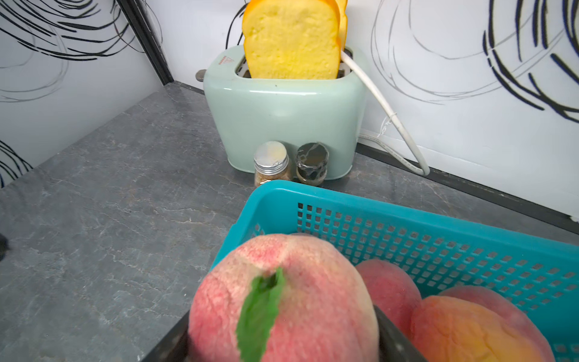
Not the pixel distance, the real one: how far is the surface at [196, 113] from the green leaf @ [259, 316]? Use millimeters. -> 532 mm.
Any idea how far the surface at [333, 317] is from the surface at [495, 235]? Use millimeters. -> 201 mm.
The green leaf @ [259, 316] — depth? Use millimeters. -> 66 mm.
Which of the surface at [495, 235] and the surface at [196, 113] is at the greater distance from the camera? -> The surface at [196, 113].
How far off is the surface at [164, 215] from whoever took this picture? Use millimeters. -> 346 mm.
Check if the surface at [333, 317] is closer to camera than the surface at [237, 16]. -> Yes.
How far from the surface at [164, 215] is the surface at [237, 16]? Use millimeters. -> 395 mm.
